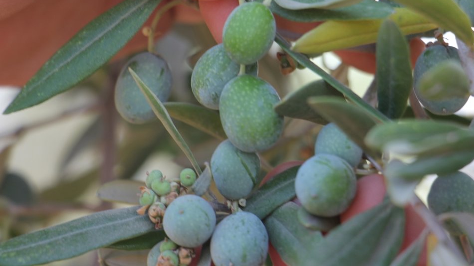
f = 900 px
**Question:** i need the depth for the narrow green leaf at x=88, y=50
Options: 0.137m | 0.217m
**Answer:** 0.217m

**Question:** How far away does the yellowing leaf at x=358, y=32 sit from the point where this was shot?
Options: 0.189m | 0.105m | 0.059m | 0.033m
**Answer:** 0.189m

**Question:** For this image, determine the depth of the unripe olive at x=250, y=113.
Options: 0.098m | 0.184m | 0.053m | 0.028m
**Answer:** 0.184m

